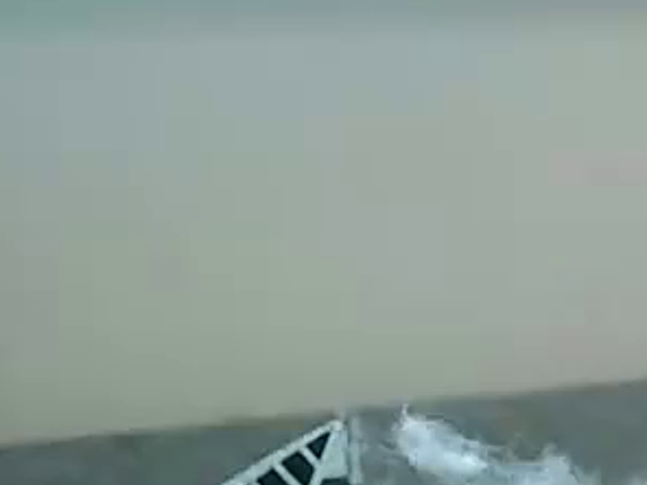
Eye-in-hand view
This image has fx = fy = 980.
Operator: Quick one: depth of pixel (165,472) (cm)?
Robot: 48.7 cm
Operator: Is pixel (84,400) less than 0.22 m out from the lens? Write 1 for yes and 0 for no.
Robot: 0
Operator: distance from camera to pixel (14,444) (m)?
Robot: 0.513 m
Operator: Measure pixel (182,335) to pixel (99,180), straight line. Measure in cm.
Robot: 9.1 cm
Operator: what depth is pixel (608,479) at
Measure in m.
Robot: 0.468 m
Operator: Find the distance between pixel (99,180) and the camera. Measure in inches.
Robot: 18.9 in
